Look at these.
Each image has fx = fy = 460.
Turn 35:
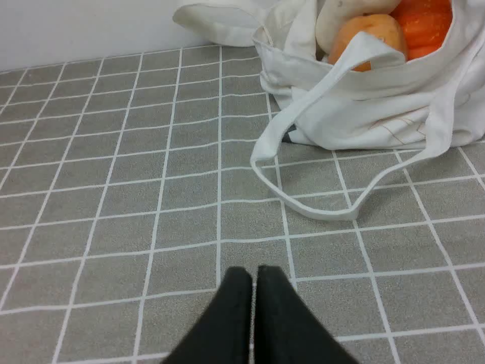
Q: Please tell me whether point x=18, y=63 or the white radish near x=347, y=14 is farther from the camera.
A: Point x=18, y=63.
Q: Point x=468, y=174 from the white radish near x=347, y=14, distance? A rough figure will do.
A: 15 centimetres.
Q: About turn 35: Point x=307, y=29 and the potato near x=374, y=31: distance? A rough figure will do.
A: 7 centimetres.
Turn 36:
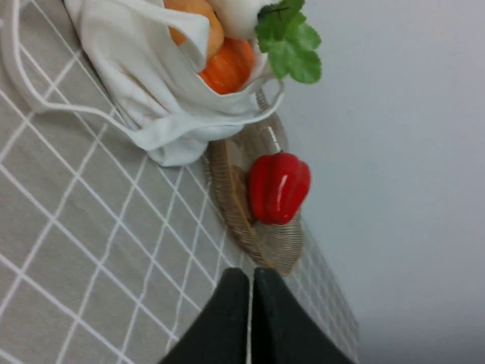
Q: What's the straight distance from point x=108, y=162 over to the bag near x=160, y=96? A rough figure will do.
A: 6 centimetres.
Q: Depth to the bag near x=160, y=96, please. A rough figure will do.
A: 34 centimetres.
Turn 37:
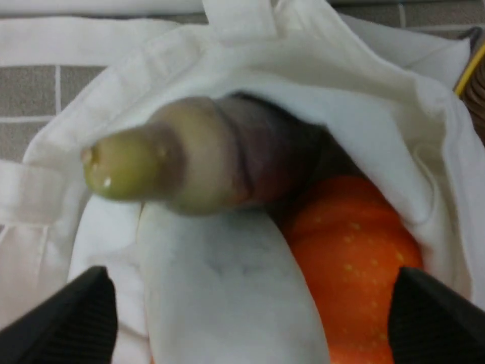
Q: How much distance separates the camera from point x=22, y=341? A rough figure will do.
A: 8 centimetres.
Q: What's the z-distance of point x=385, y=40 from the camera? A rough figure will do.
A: 25 centimetres.
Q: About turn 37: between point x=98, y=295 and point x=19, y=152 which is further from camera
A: Point x=19, y=152.
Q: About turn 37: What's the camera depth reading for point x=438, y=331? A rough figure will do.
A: 9 centimetres.
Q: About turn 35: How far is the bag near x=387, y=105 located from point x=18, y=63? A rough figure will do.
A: 42 centimetres.
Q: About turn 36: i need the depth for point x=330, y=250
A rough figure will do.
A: 82 centimetres.
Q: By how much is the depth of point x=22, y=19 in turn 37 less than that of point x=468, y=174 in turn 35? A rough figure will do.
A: 8 centimetres.
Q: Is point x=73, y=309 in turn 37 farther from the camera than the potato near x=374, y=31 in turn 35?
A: No.
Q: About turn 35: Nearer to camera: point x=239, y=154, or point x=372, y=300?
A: Point x=372, y=300.
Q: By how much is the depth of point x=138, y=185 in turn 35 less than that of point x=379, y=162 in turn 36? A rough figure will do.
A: 32 centimetres.
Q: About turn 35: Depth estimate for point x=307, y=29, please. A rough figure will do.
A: 38 centimetres.
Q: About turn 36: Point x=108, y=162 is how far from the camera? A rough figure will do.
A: 33 centimetres.
